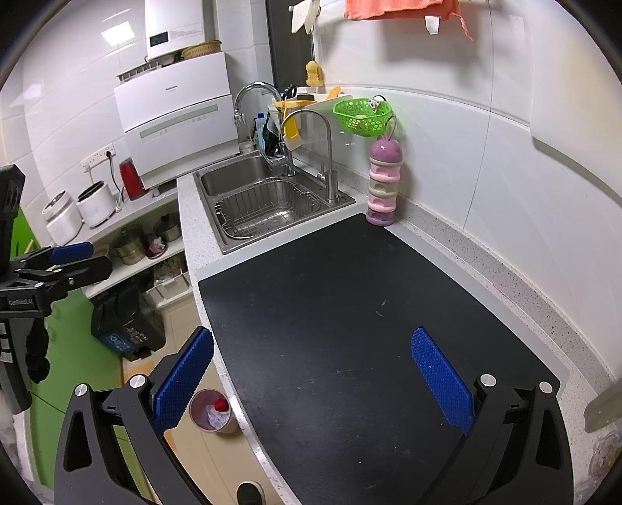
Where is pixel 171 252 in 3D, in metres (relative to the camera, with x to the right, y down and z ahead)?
(-0.857, -0.070, 1.255)

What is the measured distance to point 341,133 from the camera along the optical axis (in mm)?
677

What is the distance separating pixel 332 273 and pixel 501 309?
0.36 metres

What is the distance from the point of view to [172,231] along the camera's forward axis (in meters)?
1.29

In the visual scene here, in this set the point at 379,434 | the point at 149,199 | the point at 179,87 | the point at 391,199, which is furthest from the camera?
the point at 149,199

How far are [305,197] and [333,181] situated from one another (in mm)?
135

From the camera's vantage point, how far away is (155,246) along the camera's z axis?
121.4 centimetres

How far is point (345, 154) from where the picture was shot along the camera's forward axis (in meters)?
0.71

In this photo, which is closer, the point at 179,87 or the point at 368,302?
the point at 368,302

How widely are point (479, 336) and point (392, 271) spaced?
0.22 meters

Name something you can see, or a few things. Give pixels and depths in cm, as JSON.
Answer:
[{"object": "black floor bin", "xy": [124, 323], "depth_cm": 98.3}]

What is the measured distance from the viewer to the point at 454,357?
79 millimetres

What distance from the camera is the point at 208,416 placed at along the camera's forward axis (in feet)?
2.91

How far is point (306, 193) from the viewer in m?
0.75

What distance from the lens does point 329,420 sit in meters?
0.28

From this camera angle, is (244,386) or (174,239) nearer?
(244,386)

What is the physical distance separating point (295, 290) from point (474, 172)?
42.9cm

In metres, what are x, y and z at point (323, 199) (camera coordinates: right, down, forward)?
(0.028, -0.196, 0.710)
